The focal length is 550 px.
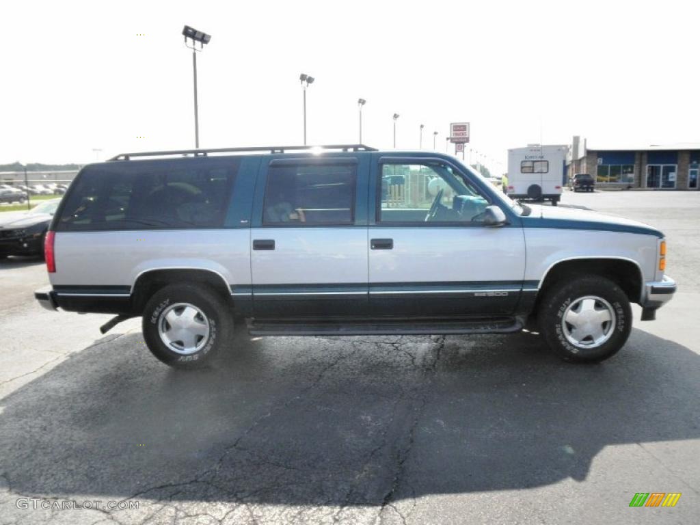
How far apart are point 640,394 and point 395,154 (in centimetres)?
287

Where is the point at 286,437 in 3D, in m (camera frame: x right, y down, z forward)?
(-0.44, 1.20, 3.77)

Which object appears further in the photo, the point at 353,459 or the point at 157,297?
the point at 157,297

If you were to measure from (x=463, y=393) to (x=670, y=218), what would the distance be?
64.5 feet

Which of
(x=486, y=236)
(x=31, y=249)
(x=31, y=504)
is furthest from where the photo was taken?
(x=31, y=249)

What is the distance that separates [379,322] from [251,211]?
1541 millimetres

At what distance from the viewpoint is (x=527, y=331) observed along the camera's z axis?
6168 mm

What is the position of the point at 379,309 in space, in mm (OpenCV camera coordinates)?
(264, 425, 4980)

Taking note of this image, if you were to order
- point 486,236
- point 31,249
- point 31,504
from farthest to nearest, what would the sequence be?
point 31,249 → point 486,236 → point 31,504

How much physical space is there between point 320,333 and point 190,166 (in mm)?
1954

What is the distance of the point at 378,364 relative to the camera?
17.2 feet

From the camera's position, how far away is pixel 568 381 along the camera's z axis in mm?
4664

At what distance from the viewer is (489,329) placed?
4.87 meters

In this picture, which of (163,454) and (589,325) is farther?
(589,325)

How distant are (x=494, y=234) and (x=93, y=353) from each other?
4.25 m

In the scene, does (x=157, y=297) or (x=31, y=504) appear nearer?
(x=31, y=504)

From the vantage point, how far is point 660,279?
502cm

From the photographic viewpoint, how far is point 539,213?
5.17 metres

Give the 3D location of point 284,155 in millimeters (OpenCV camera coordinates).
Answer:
(-610, -989, 5070)

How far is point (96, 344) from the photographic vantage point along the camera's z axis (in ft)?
20.0

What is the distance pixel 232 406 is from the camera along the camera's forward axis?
4309mm

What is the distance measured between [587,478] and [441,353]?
2396 mm

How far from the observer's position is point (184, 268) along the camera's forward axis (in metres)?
4.95
